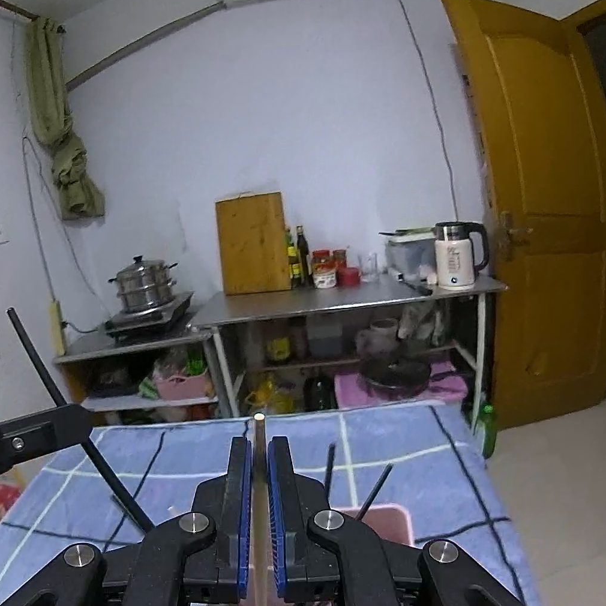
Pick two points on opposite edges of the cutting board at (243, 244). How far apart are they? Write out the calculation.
Real span ≈ 30.5 cm
Edge pixels: (219, 247), (286, 240)
Span in pixels = sqrt((286 - 219)^2 + (247 - 240)^2) = 67 px
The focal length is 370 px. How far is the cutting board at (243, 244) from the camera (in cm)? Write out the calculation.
Depth = focal length * real span / span in pixels = 370 * 30.5 / 67 = 168.4 cm
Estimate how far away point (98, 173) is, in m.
1.57
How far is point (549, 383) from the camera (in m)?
1.31
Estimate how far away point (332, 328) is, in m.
1.59
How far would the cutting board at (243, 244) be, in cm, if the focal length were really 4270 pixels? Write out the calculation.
Depth = focal length * real span / span in pixels = 4270 * 30.5 / 67 = 1943.8 cm
